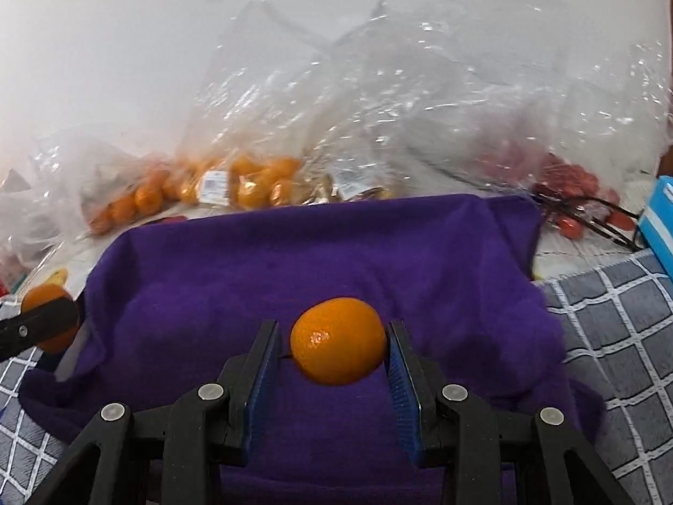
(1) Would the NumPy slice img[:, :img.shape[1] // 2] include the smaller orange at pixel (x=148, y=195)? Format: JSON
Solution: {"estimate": "yes"}
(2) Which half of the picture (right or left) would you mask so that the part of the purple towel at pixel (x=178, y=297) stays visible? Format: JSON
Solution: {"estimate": "right"}
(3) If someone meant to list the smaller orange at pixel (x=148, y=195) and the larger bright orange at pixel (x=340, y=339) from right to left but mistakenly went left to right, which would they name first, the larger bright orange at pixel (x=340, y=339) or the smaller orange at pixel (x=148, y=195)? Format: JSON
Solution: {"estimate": "the smaller orange"}
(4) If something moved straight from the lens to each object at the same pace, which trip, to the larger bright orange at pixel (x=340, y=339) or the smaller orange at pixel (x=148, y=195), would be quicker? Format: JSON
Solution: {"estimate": "the larger bright orange"}
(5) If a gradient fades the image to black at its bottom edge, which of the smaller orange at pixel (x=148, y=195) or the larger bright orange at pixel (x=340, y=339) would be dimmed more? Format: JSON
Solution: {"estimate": "the larger bright orange"}
